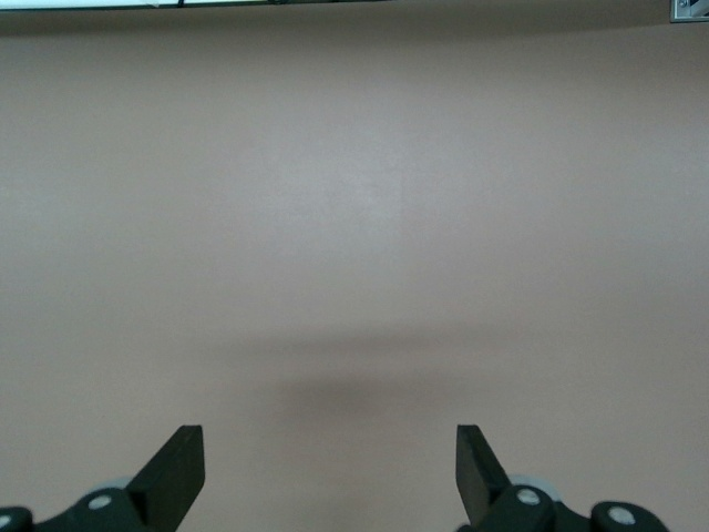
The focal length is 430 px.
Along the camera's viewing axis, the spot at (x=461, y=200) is 612 mm out.
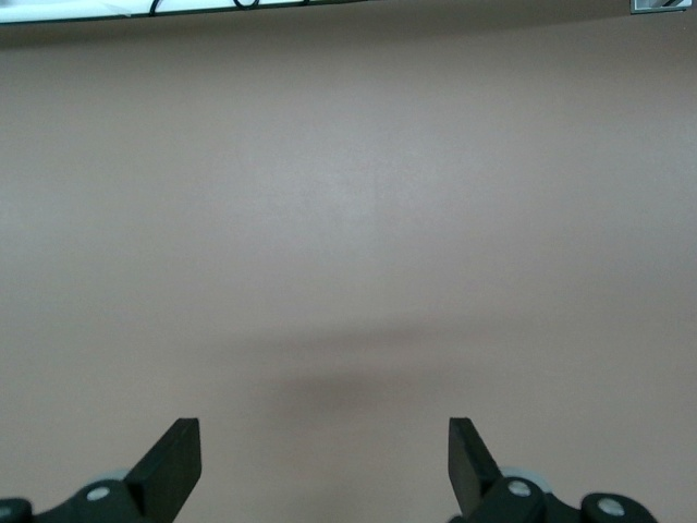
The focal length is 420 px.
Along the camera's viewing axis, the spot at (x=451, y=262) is 620 mm out.
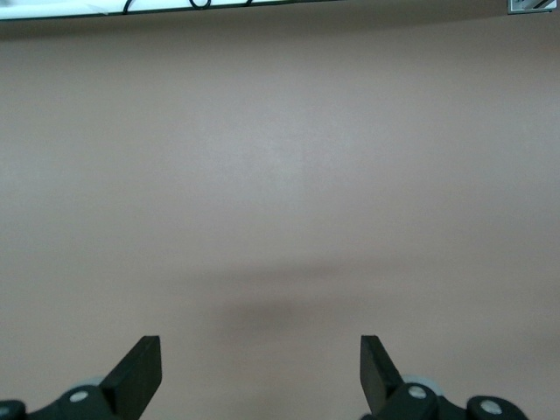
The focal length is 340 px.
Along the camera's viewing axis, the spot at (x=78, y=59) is 611 mm out.
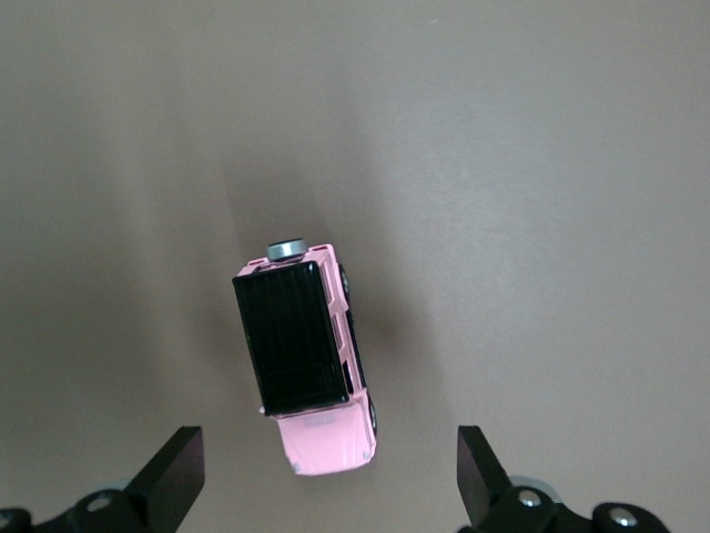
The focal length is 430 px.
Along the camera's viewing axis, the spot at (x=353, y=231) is 246 mm out.
